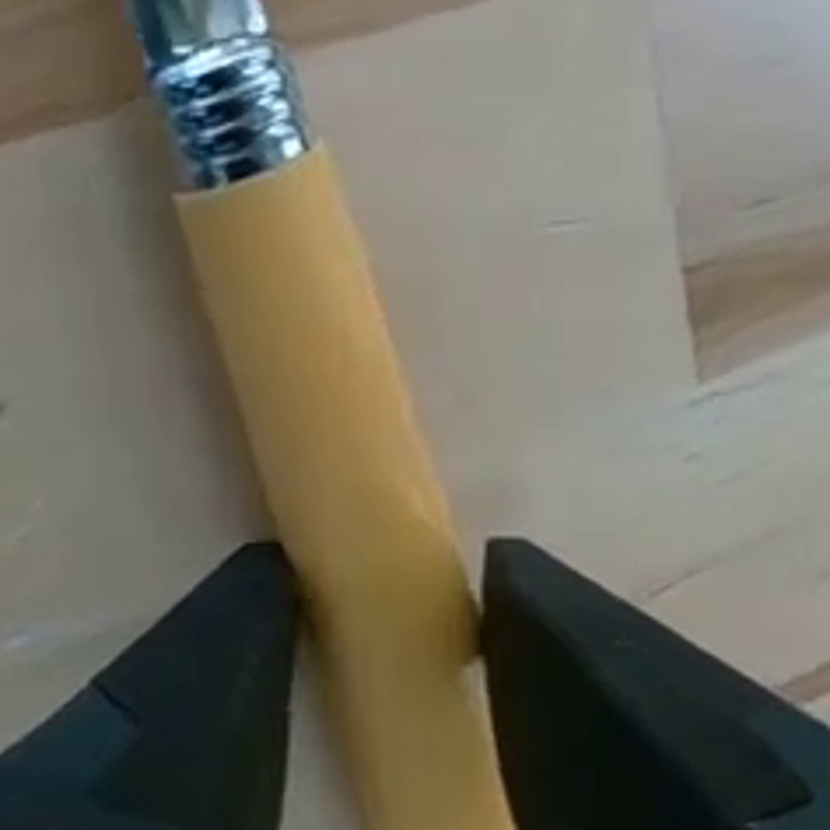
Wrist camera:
The depth of the metal collar located at (225, 103) is 3.4 in.
The true width of the metal collar located at (225, 103) is 0.4 in.
